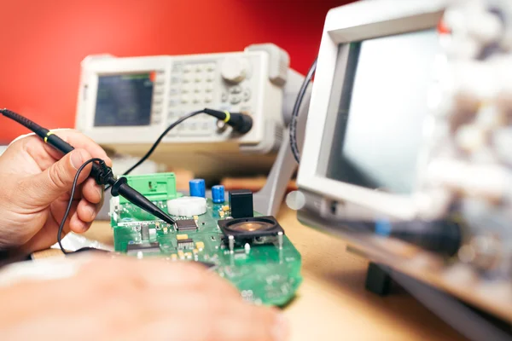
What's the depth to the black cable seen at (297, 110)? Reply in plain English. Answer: Approximately 52.1 centimetres.
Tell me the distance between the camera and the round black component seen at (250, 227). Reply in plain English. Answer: The round black component seen at (250, 227) sits about 41.2 centimetres away.
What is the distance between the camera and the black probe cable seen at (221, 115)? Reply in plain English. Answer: It's about 56.2 centimetres away.
